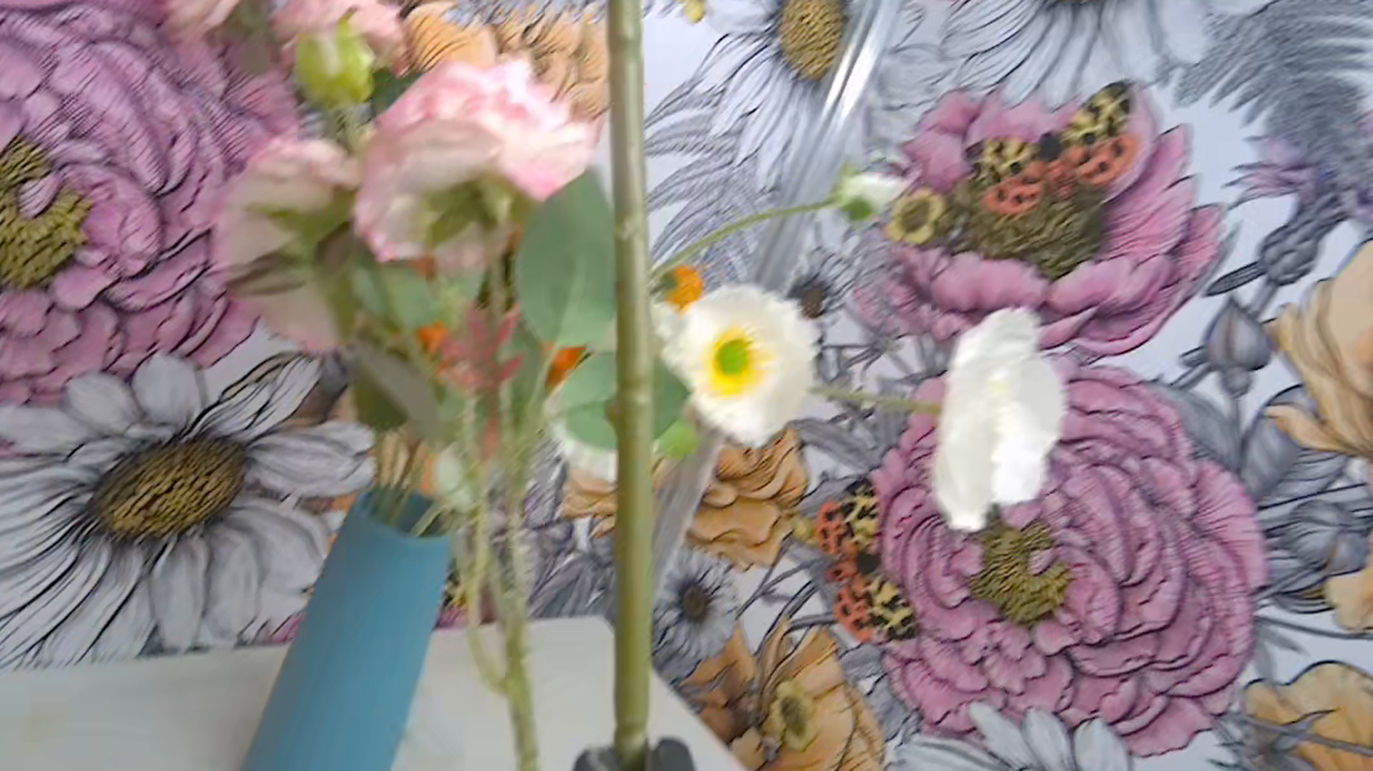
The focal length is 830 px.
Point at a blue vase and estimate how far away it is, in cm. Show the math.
Position in the image: (321, 755)
Edges: (290, 647), (413, 695)
Apparent size = sqrt((413 - 290)^2 + (695 - 647)^2) = 132 px
Physical size: about 8.4 cm
Depth = focal length * physical size / apparent size = 830 * 8.4 / 132 = 52.8 cm
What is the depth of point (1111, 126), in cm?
78.1
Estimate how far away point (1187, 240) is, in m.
0.724
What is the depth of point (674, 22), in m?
0.800
